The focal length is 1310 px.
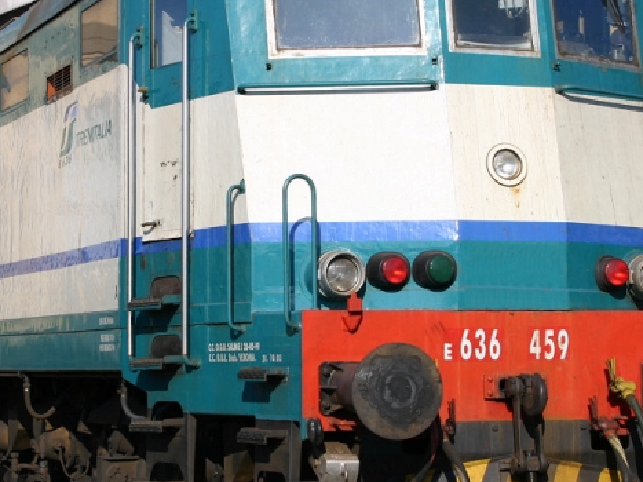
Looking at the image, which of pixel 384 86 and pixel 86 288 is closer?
pixel 384 86

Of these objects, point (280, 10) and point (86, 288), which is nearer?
point (280, 10)

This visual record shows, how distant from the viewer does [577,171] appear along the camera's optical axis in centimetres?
709

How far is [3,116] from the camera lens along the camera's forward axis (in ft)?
33.7

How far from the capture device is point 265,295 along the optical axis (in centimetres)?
681

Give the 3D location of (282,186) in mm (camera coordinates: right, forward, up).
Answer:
(-201, 6828, 283)

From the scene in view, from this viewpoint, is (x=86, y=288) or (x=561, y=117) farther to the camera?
(x=86, y=288)

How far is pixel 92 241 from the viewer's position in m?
8.34

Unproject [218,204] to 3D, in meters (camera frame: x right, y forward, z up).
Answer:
(-0.56, 7.08, 0.20)

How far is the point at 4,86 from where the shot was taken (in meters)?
10.3

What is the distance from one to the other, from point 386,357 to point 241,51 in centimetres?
190

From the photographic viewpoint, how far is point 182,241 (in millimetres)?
7247

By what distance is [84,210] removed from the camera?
8.50 meters

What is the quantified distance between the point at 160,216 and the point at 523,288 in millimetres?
2145

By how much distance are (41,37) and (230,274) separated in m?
3.43

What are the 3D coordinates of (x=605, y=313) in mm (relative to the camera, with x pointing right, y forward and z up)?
(1462, 6813, -372)

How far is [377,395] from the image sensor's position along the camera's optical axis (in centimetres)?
609

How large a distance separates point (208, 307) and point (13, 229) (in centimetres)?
327

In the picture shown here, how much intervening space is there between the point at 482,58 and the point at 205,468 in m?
2.78

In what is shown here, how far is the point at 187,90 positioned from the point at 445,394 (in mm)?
2226

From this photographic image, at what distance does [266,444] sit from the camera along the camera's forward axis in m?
6.68
